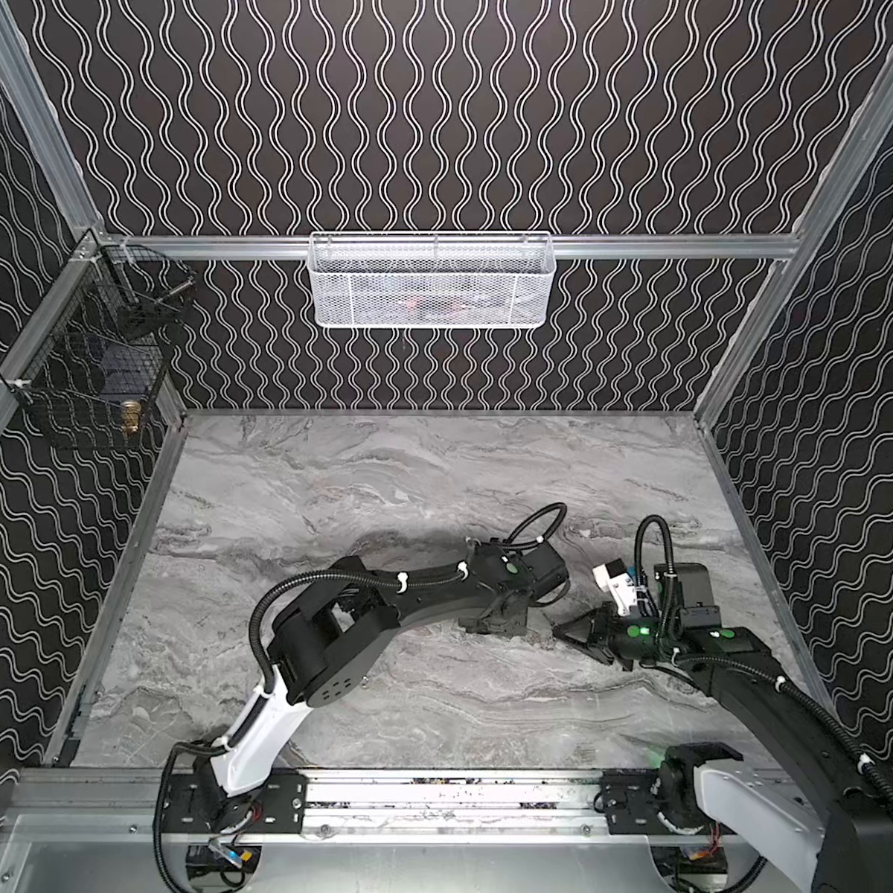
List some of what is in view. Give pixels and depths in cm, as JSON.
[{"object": "aluminium base rail", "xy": [153, 809], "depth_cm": 71.8}]
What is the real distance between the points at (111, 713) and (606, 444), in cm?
101.8
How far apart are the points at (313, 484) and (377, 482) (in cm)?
12.7
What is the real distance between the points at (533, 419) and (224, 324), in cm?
67.3
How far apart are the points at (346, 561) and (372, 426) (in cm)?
66.9
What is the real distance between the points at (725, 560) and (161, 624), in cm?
99.0
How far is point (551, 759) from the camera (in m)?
0.797
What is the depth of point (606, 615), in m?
0.741
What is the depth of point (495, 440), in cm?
118.5
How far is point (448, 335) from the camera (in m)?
1.117
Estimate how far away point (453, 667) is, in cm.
88.1
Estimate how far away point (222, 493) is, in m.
1.089
